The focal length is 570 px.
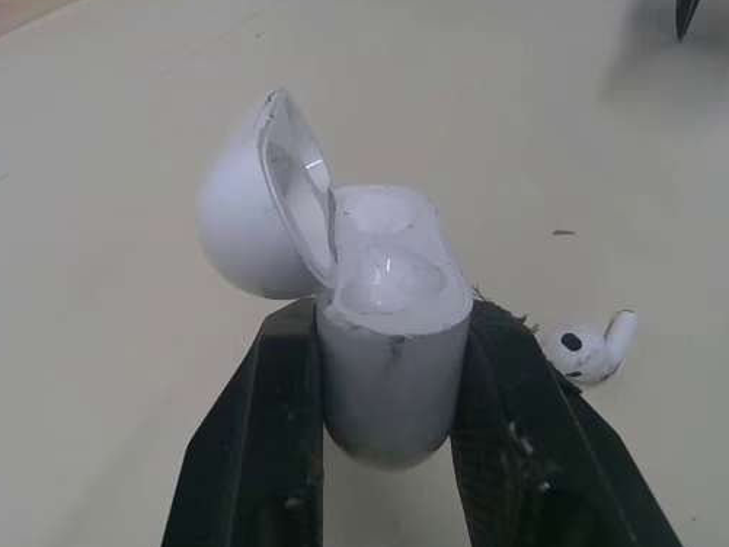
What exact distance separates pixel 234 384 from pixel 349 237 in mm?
29

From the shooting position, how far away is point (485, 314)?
79 mm

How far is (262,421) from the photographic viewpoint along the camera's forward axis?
6.3cm

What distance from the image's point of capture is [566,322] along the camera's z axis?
18.3 cm

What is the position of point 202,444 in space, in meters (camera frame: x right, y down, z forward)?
(-0.018, 0.020, 0.064)

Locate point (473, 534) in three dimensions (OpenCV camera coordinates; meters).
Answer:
(0.014, 0.034, 0.074)

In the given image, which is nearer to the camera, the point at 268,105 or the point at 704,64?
the point at 268,105

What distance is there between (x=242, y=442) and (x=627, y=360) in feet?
0.476

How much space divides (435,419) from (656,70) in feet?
0.932

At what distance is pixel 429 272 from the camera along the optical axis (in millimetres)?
79

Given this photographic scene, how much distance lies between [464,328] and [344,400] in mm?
19

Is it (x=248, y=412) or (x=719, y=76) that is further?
(x=719, y=76)

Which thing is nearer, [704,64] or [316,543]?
[316,543]

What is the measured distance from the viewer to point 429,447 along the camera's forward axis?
0.080 meters

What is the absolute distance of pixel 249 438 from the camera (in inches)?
2.47

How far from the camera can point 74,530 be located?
0.467ft

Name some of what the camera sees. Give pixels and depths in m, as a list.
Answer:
- white earbud case (392,368): 0.071 m

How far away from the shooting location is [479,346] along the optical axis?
7.3 cm
